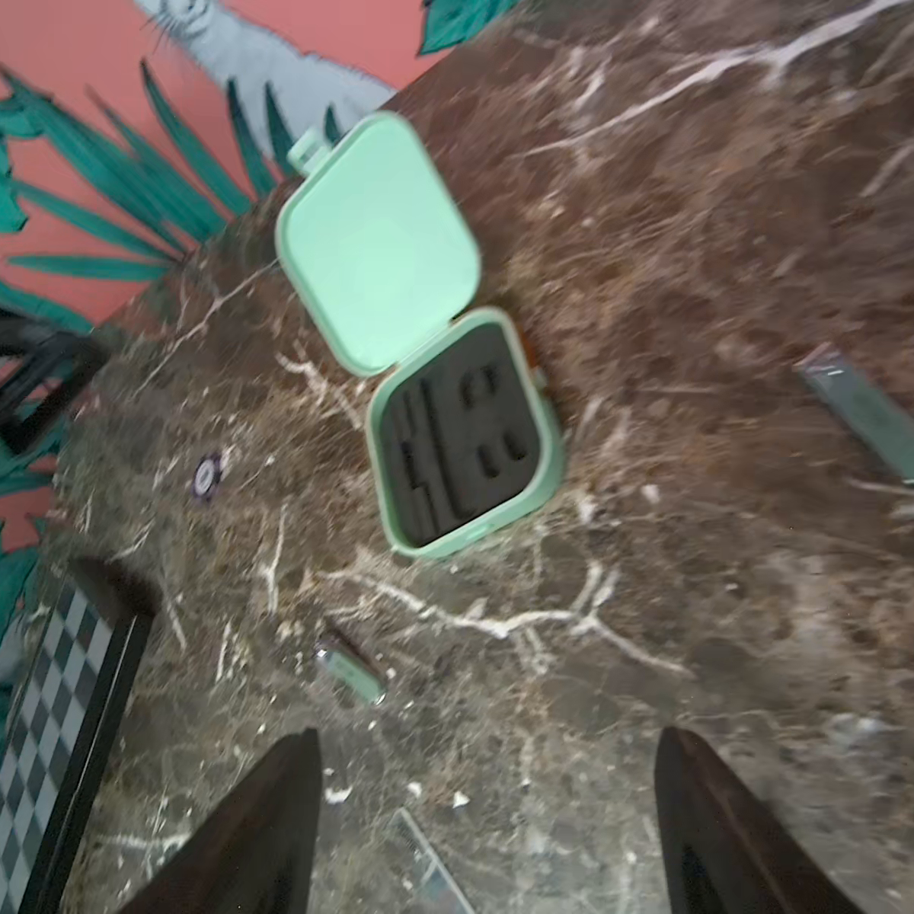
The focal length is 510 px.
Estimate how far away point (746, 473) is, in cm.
20.7
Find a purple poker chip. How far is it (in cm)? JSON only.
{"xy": [209, 471], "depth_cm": 44.1}
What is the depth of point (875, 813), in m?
0.165
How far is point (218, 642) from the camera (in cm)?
38.2
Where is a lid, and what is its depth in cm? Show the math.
Pixel: (377, 245)
Edge pixels: (292, 281), (448, 191)
Apparent size = sqrt((448 - 292)**2 + (281 - 191)**2) = 180 px
Physical size ~ 10.5 cm
Depth = focal length * physical size / apparent size = 510 * 10.5 / 180 = 29.8 cm
